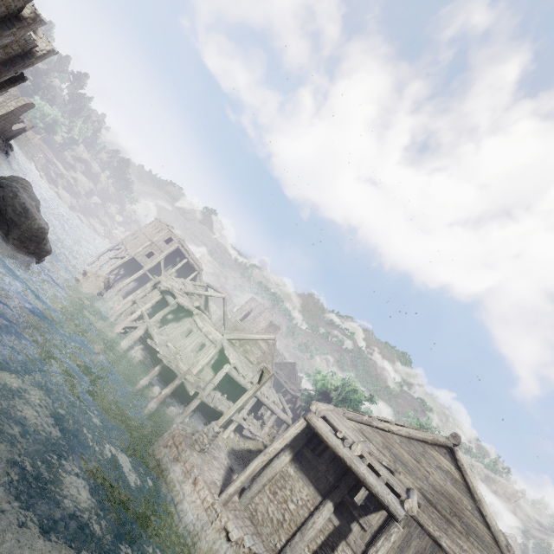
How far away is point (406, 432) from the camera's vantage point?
12.3 metres

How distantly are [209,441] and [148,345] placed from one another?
12.2 metres

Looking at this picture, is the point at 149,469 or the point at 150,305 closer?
the point at 149,469

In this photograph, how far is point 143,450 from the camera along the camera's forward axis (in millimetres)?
12117

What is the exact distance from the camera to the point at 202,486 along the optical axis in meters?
10.8

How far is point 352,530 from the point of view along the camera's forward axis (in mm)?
11000

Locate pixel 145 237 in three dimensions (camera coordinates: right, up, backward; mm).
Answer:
(-16674, 5008, -35219)

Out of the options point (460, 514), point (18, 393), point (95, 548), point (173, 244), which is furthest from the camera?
point (173, 244)

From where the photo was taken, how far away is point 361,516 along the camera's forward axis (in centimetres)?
1111

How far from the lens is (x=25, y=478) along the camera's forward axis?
274 inches

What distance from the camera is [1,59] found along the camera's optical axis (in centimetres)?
1803

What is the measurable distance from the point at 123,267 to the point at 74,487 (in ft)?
111

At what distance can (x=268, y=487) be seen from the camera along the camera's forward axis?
12.6 meters

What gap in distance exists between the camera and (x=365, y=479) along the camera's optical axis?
1012cm

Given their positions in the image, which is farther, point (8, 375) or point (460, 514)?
point (460, 514)

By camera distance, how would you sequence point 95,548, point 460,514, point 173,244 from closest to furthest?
point 95,548 → point 460,514 → point 173,244

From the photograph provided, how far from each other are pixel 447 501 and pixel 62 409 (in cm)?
1502

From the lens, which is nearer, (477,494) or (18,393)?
(18,393)

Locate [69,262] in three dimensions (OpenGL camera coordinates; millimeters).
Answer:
(-20804, 1433, -27797)

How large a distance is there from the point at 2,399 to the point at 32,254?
12.9 m

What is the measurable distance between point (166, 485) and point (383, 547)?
8.28 metres

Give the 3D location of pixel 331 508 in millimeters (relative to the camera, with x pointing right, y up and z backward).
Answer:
(2253, -9489, -11352)

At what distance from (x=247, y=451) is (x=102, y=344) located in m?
12.8
